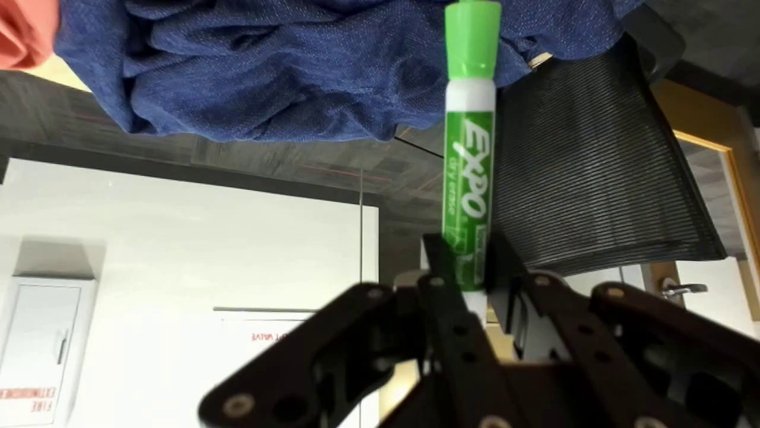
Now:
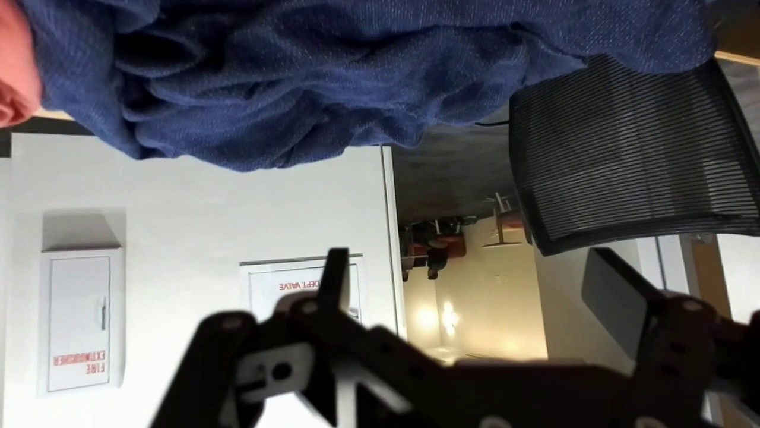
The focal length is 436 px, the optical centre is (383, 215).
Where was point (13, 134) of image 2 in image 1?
[10, 160]
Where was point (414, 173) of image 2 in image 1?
[400, 239]
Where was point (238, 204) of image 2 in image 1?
[221, 248]
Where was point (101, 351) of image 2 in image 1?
[51, 387]
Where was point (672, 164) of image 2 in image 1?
[623, 196]
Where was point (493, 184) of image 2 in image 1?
hidden
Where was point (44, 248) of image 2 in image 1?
[15, 273]
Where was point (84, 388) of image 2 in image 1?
[25, 427]
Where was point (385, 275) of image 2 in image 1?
hidden
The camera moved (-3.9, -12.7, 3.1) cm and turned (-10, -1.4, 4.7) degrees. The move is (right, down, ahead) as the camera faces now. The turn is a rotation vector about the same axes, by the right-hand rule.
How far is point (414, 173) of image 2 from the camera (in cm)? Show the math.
Same point in image 1: (400, 239)
Lens distortion: small
Without the rotation = (400, 239) rotated by (10, 1.4, -4.7) degrees = (410, 161)
Disparity in y = 161 − 173 = -12 px
Pixels from centre = 161 − 215 = -54 px
Depth = (focal length × move down − pixels from centre × move ahead) ÷ disparity = (436 × (-12.7) − (-54) × 3.1) ÷ (-12) = (-5537.2 − (-167.4)) ÷ (-12) = -5369.8 ÷ (-12) = 447.5 cm
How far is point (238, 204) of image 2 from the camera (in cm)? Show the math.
Same point in image 1: (221, 248)
Lens distortion: small
Without the rotation = (221, 248) rotated by (10, 1.4, -4.7) degrees = (233, 184)
Disparity in y = 184 − 204 = -20 px
Pixels from centre = 184 − 215 = -31 px
Depth = (focal length × move down − pixels from centre × move ahead) ÷ disparity = (436 × (-12.7) − (-31) × 3.1) ÷ (-20) = (-5537.2 − (-96.1)) ÷ (-20) = -5441.1 ÷ (-20) = 272.1 cm
